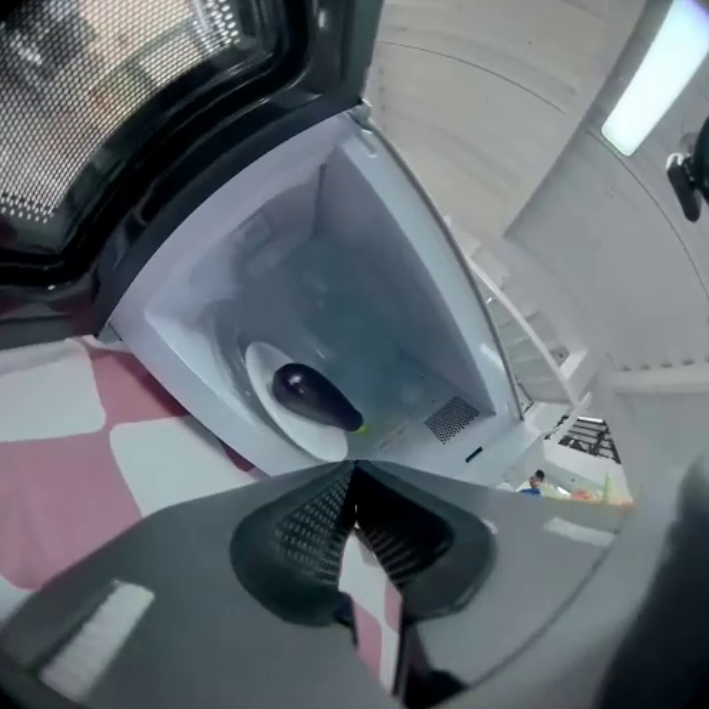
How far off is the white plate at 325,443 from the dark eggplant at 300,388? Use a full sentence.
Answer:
Measured point to point, the dark eggplant at 300,388 and the white plate at 325,443 are 6.3cm apart.
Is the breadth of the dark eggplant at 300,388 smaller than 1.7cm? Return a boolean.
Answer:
false
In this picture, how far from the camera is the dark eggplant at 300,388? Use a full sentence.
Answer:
In camera coordinates, the dark eggplant at 300,388 has a depth of 18.1cm.
